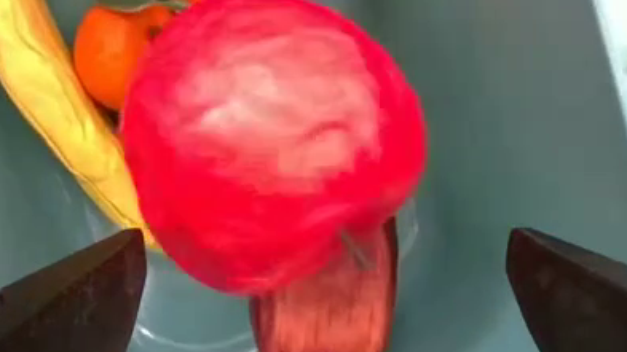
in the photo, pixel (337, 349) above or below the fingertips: below
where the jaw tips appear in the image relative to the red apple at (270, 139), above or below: below
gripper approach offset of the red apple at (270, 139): 0.5 cm
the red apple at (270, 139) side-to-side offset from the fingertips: left: 1.3 cm
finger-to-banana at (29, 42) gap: 13.3 cm
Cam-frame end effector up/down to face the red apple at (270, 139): up
